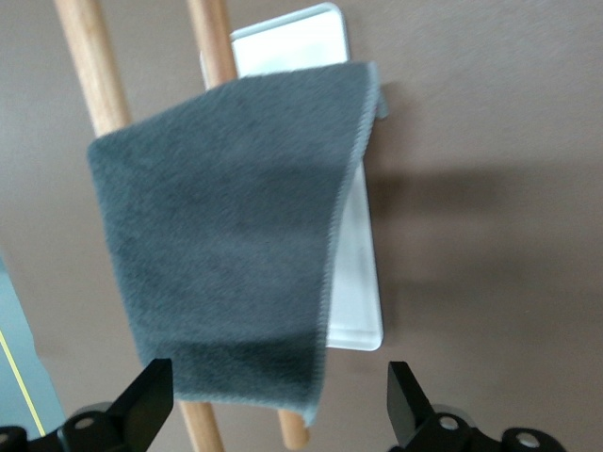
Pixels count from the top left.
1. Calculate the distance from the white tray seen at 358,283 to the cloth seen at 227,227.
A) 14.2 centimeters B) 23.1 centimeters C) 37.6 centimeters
A
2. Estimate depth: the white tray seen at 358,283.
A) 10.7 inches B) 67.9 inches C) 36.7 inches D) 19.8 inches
A
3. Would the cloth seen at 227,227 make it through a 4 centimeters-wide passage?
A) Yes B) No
B
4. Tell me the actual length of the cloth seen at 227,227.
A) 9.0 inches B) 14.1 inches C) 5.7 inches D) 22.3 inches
C
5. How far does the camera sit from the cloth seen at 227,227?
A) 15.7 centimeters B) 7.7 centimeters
A
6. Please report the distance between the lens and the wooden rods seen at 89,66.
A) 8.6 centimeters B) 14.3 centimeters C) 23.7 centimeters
B
